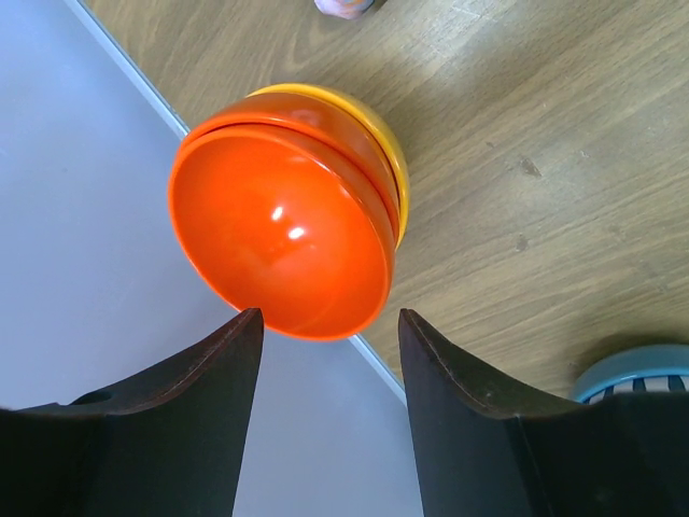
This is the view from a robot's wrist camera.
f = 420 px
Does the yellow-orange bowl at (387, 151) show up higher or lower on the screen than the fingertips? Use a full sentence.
In the image, the yellow-orange bowl at (387, 151) appears higher than the fingertips.

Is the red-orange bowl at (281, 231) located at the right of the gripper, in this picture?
No.

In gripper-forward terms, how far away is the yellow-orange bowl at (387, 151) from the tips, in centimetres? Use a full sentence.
Measured along the approach axis, the fingertips are short of the yellow-orange bowl at (387, 151) by 7.9 centimetres.

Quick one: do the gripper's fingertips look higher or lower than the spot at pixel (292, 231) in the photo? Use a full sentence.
In the photo, the gripper's fingertips appear lower than the spot at pixel (292, 231).

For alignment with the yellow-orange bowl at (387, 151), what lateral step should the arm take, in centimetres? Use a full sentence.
Taken left-right from the claw, the yellow-orange bowl at (387, 151) is located 2.4 centimetres right.

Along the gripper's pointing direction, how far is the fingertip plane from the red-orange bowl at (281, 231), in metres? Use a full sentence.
The forward distance from the fingertips along the gripper's axis to the red-orange bowl at (281, 231) is 0.070 metres.

